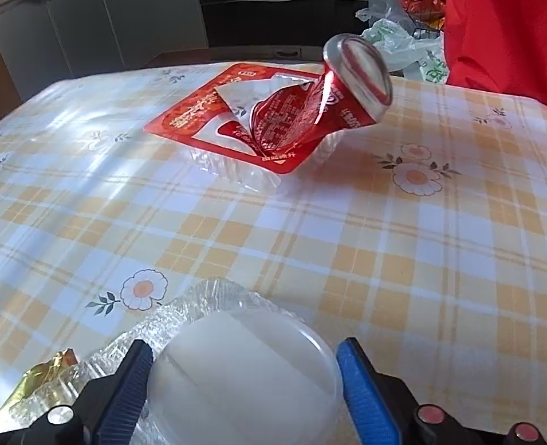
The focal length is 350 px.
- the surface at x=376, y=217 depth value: 0.230 m
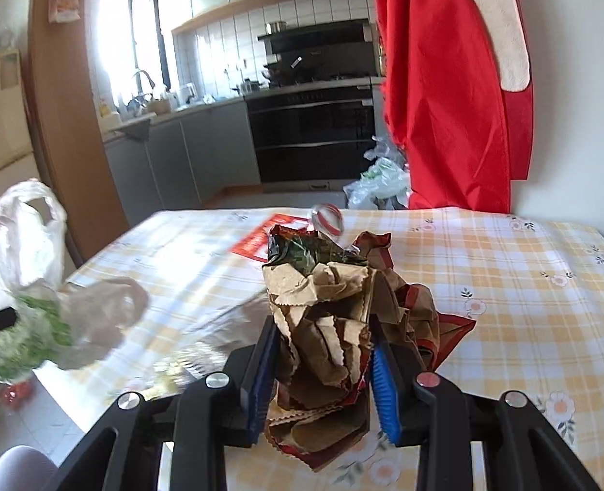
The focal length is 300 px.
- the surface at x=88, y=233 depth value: 1.123 m
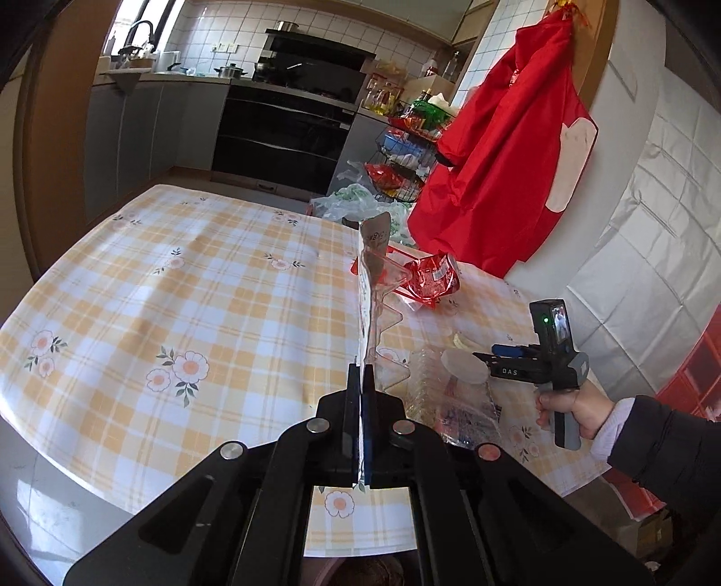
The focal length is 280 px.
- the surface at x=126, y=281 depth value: 0.275 m
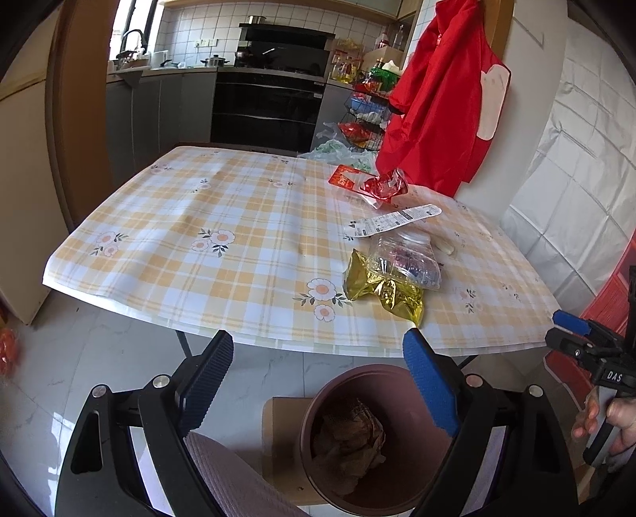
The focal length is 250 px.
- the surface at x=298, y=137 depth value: 1.890 m
